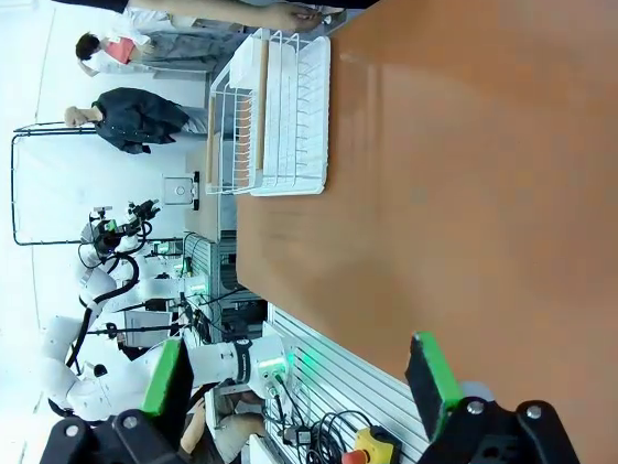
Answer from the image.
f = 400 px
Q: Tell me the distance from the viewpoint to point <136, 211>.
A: 219.8 cm.
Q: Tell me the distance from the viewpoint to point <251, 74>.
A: 81.0 cm.
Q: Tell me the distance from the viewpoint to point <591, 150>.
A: 30.8 cm.
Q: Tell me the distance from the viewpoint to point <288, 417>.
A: 112.8 cm.
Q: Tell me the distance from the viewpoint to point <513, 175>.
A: 39.5 cm.
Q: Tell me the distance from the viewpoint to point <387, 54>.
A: 59.7 cm.
